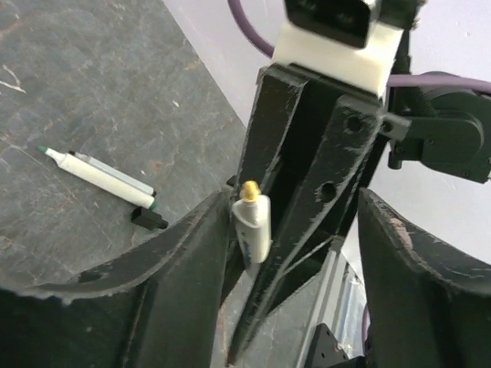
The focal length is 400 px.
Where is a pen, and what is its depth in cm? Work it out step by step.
Location: (75, 166)
Endpoints: (37, 147), (155, 206)
Apparent size = sqrt((155 - 37)^2 + (206 - 147)^2) = 132 px
Physical size ≈ 11.0 cm
Distance from the camera = focal length * physical size / apparent size = 400 * 11.0 / 132 = 33.3 cm
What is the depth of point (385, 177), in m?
0.664
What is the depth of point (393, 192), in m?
0.667
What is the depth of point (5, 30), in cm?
33.7
